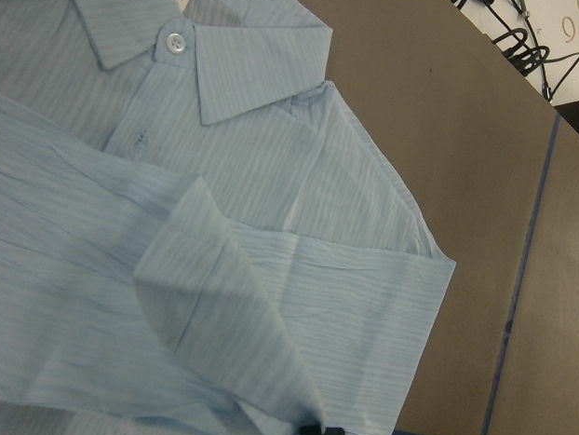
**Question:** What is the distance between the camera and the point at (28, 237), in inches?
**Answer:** I'd say 8.8 inches.

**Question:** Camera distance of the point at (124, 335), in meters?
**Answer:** Close to 0.248 meters.

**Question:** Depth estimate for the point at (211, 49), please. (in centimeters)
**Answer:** Around 28.2 centimeters.

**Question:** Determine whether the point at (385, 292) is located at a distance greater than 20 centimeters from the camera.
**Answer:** yes

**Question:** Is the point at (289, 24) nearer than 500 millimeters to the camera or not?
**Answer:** yes

